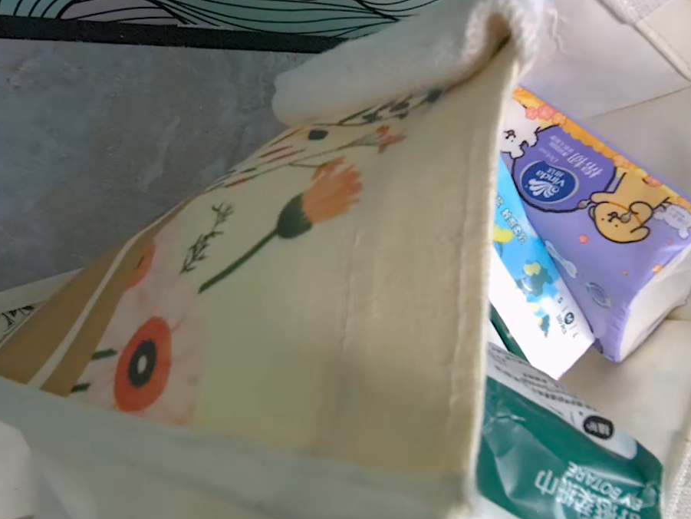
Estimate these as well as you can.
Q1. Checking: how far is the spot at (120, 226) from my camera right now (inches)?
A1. Depth: 15.4 inches.

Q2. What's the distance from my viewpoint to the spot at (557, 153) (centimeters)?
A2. I'd say 27.3 centimeters.

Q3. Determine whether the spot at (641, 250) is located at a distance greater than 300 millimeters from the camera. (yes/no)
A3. no

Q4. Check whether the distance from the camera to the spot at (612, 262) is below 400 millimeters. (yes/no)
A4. yes

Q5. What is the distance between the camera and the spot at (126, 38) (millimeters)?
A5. Depth: 466 millimeters.

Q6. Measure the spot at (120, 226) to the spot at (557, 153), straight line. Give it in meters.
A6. Straight line: 0.306 meters.

